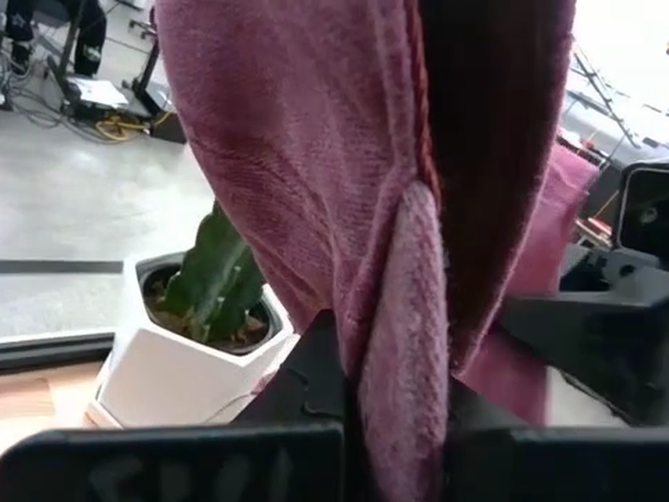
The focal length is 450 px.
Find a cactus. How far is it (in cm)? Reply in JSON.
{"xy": [215, 290], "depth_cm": 33.3}
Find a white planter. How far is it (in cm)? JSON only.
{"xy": [174, 382], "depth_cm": 33.2}
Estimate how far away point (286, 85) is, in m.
0.095
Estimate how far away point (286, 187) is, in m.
0.106
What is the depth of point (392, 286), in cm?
6.9
